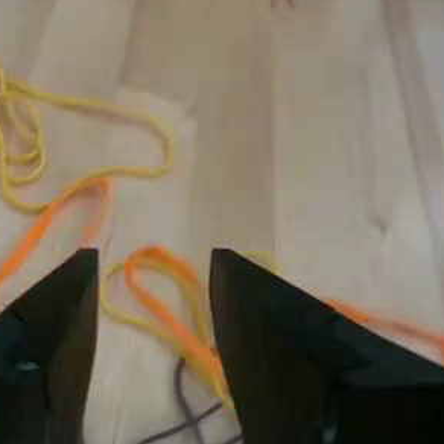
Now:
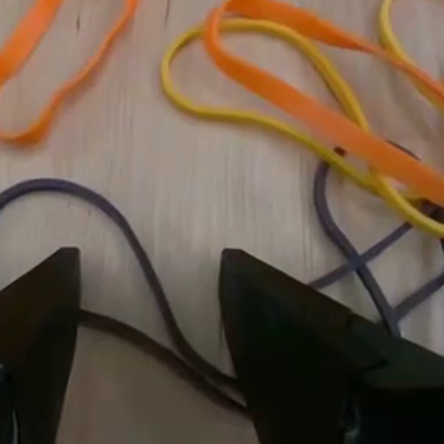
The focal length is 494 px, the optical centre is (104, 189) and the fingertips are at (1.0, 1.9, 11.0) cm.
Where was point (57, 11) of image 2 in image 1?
[40, 238]
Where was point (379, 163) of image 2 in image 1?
[208, 363]
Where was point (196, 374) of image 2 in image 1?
out of view
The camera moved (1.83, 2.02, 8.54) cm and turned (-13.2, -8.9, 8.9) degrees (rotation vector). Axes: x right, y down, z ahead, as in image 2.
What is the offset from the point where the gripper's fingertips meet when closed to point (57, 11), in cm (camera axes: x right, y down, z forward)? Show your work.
Match in image 1: (40, 238)
Lens distortion: small
Without the rotation = (40, 238) rotated by (13.2, 8.9, -8.9) degrees = (117, 127)
Disparity in y = 127 - 11 = 116 px
Pixels from centre = 127 - 189 = -62 px
Depth = (focal length × move down - pixels from centre × move ahead) / disparity = (494 × 2.02 - (-62) × 8.54) / 116 = (997.88 - (-529.48)) / 116 = 1527.36 / 116 = 13.2 cm
Right of the camera = (x - centre x) × depth / focal length = (57 - 104) × 13.2 / 494 = -1.3 cm
Down from the camera = (y - centre y) × depth / focal length = (11 - 189) × 13.2 / 494 = -4.8 cm
From the fingertips = (right, down, depth) - fingertips = (-1.3, -4.8, 13.2) - (1.0, 1.9, 11.0) = (-2.3, -6.7, 2.2) cm
Is that point where the fingertips would close? no
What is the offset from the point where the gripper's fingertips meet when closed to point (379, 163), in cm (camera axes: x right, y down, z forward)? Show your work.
Match in image 1: (208, 363)
Lens distortion: small
Without the rotation = (208, 363) rotated by (13.2, 8.9, -8.9) degrees = (302, 224)
Disparity in x = 302 - 379 = -77 px
Pixels from centre = 302 - 104 = 198 px
Depth = (focal length × move right - pixels from centre × move ahead) / disparity = (494 × 1.83 - 198 × 8.54) / (-77) = (904.02 - 1690.92) / (-77) = -786.9 / (-77) = 10.2 cm
Right of the camera = (x - centre x) × depth / focal length = (379 - 104) × 10.2 / 494 = 5.7 cm
Down from the camera = (y - centre y) × depth / focal length = (163 - 189) × 10.2 / 494 = -0.5 cm
From the fingertips = (right, down, depth) - fingertips = (5.7, -0.5, 10.2) - (1.0, 1.9, 11.0) = (4.7, -2.4, -0.8) cm
Is that point where the fingertips would close? no
